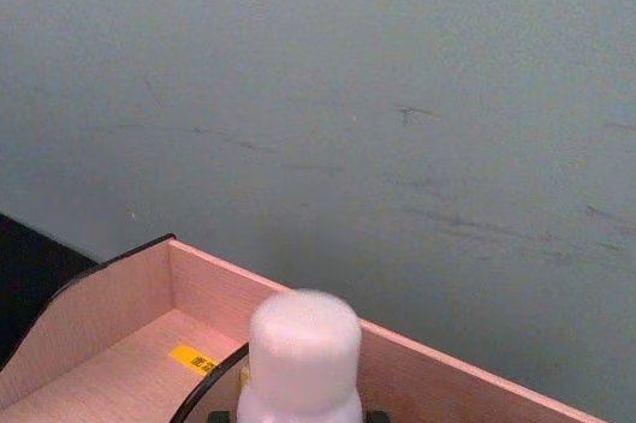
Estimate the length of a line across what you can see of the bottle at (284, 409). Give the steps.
Actual size ≈ 3.9 cm
Edges: (237, 410), (361, 408)
Size in pixels = √((361 − 237)² + (410 − 408)²) = 124 px
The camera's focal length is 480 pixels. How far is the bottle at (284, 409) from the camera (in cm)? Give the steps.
Distance from the camera = focal length × actual size ÷ size in pixels = 480 × 3.9 ÷ 124 = 15.1 cm
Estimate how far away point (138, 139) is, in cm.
42.7
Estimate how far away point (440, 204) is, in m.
0.29
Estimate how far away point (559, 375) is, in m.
0.29
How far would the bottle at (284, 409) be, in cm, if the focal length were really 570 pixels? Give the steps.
Distance from the camera = focal length × actual size ÷ size in pixels = 570 × 3.9 ÷ 124 = 17.9 cm
